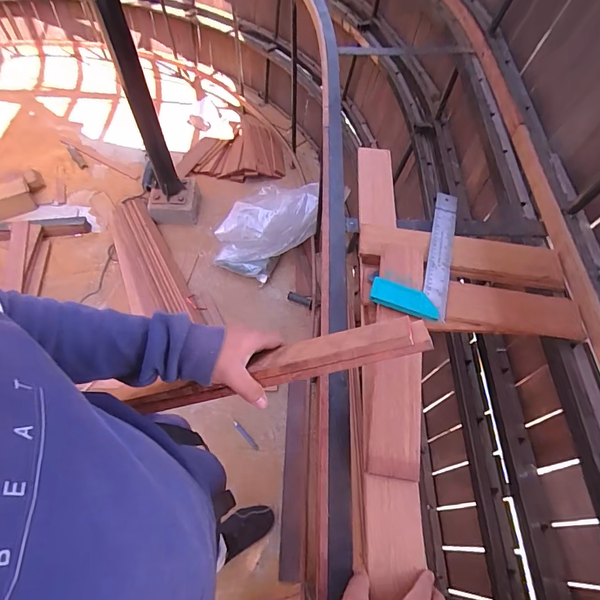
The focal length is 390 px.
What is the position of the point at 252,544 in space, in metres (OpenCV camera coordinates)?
(-0.137, 0.706, 1.124)

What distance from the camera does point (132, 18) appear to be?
2.272m

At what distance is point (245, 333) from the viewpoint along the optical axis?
459mm

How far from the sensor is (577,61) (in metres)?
0.779

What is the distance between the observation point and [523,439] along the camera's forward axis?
2.328 feet

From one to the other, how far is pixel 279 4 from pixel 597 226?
189.9cm

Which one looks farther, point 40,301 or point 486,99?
point 486,99

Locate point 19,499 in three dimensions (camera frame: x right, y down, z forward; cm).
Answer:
(-14.4, 10.3, 20.0)

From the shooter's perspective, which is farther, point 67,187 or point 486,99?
point 67,187

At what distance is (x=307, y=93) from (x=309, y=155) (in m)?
0.283

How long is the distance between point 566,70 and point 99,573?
1.090 metres

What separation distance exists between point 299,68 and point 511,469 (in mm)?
1913

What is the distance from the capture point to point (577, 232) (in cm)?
68.3

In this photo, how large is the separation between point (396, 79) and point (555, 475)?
136.5cm

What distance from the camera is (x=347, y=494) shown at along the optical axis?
47.1cm

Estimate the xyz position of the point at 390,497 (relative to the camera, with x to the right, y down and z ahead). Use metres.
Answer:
(0.108, 0.237, 0.466)

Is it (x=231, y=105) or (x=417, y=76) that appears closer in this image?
(x=417, y=76)

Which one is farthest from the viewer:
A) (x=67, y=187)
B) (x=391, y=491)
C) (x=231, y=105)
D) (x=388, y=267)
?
(x=231, y=105)

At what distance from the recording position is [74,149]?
6.377 ft

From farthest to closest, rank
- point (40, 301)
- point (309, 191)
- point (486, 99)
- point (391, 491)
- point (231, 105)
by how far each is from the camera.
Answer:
point (231, 105) > point (309, 191) > point (486, 99) > point (391, 491) > point (40, 301)

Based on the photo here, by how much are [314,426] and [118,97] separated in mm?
2154

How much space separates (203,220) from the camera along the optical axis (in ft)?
5.444

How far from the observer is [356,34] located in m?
1.603
